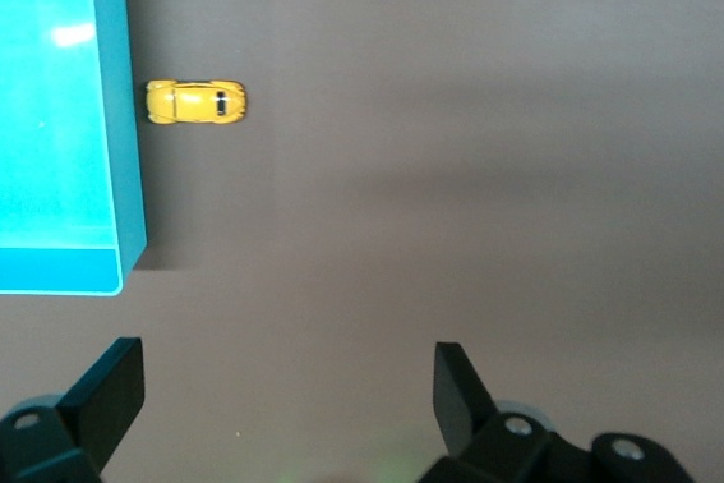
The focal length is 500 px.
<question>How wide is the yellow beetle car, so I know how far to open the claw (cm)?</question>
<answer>4.2 centimeters</answer>
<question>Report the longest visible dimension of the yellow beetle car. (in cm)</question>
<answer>10.6 centimeters</answer>
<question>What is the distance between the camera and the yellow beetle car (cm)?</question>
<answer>52.6 centimeters</answer>
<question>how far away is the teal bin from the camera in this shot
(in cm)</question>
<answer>58.7 centimeters</answer>
